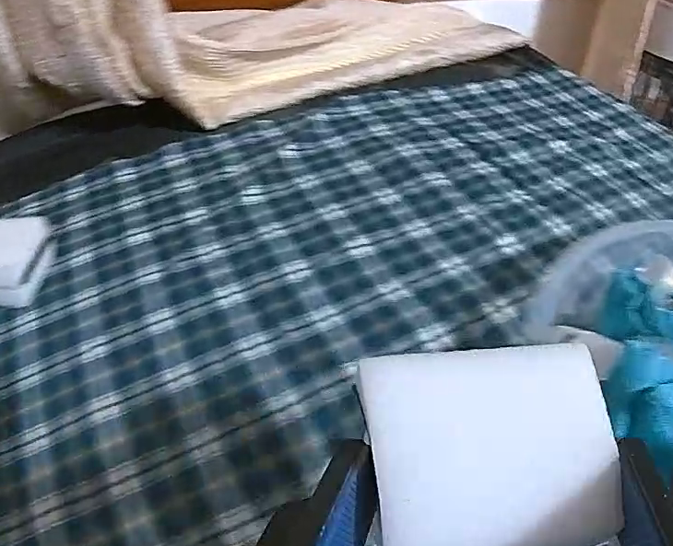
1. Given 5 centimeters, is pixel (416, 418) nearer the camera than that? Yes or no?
No
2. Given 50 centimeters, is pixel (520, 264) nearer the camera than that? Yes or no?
Yes
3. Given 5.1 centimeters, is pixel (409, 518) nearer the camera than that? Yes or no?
No
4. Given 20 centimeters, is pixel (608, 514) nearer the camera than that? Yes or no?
Yes
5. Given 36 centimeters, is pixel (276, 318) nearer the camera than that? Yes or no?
Yes
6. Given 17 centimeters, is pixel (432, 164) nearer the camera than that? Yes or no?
No
